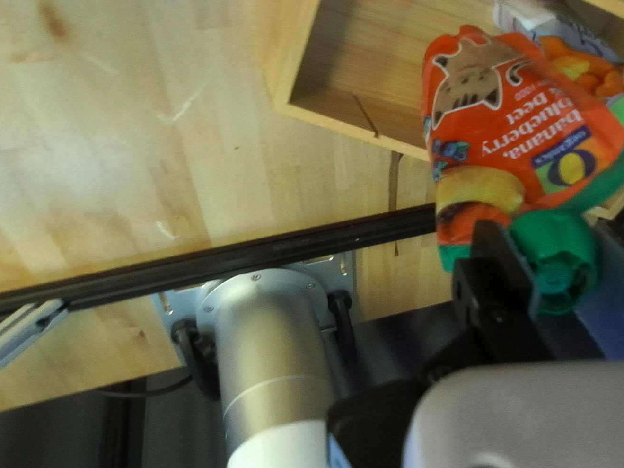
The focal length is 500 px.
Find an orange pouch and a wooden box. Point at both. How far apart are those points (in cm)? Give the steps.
Orange pouch: at (526, 137), depth ≈ 19.3 cm
Wooden box: at (346, 57), depth ≈ 34.4 cm
Difference in the image plane ≈ 11.4 cm
Depth difference = 34.4 - 19.3 = 15.1 cm
Straight-line distance = √(difference in the image plane² + depth difference²) = √(11.4² + 15.1²) = 18.9 cm
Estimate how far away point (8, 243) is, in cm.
37.7
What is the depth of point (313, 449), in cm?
36.5
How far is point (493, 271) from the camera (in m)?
0.145
